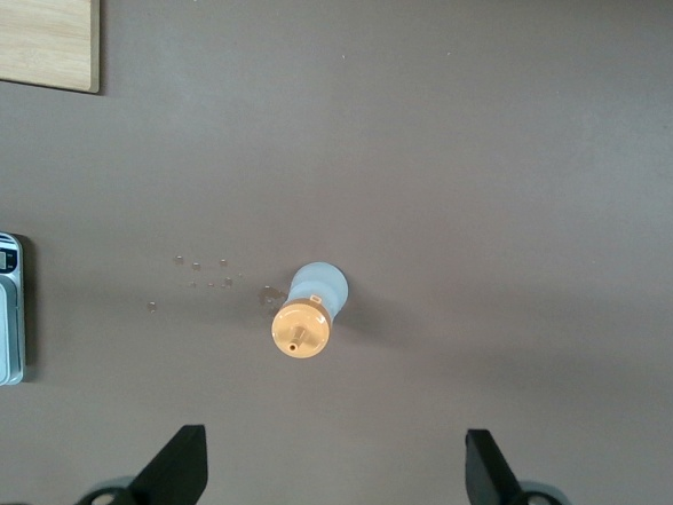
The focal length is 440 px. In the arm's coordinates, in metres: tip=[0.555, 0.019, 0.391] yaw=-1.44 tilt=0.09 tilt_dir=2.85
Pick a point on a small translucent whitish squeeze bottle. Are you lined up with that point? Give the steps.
Small translucent whitish squeeze bottle: at (318, 289)
Where the gripper would land: (369, 260)
Offset right in the picture ~ -0.050 m
Offset up in the picture ~ -0.014 m
Picture right, in the arm's axes = (cos(yaw), sin(yaw)) = (cos(-1.44), sin(-1.44)) = (0.130, -0.991)
Picture up, in the arm's axes = (-sin(yaw), cos(yaw)) = (0.991, 0.130)
Move = offset right * picture right + offset up * picture up = -0.050 * (0.130, -0.991) + (-0.014) * (0.991, 0.130) = (-0.020, 0.048) m
New position = tip + move = (0.555, 0.019) + (-0.020, 0.048) = (0.535, 0.067) m
Length of the move = sqrt((-0.020)**2 + 0.048**2) = 0.052 m
Lined up (within 0.02 m)? 0.052 >= 0.02, so no
